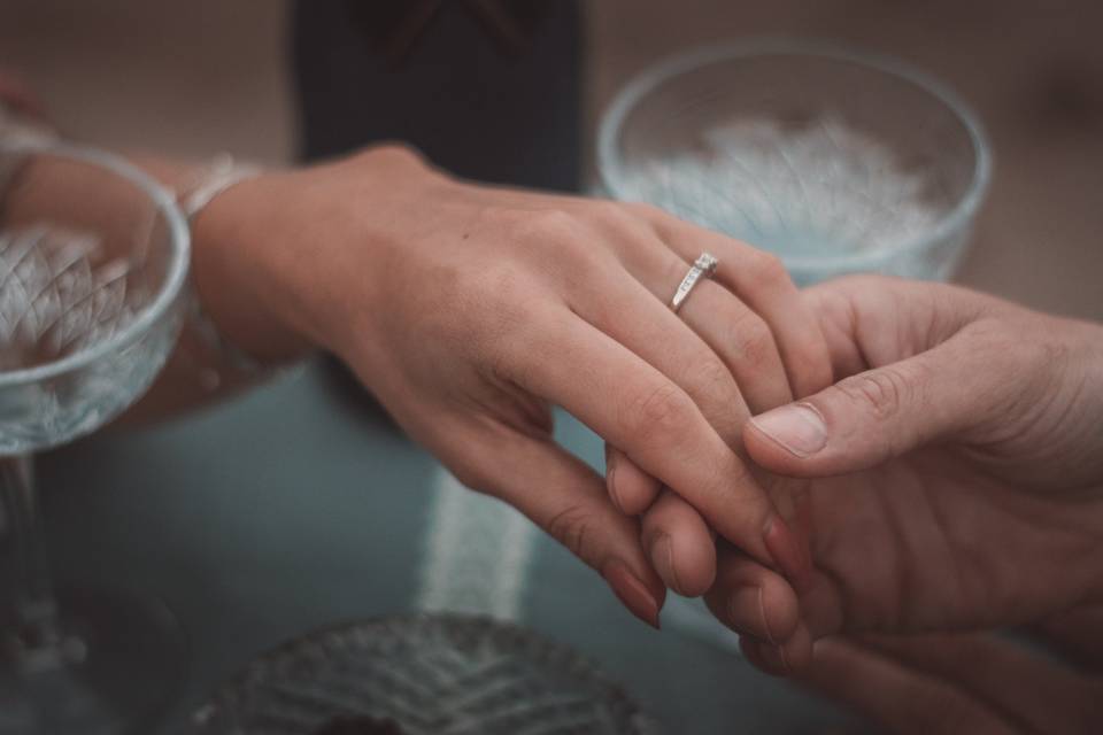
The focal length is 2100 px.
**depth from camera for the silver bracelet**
0.550 m.

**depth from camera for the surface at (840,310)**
0.487 m.

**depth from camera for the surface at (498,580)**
0.537 m.

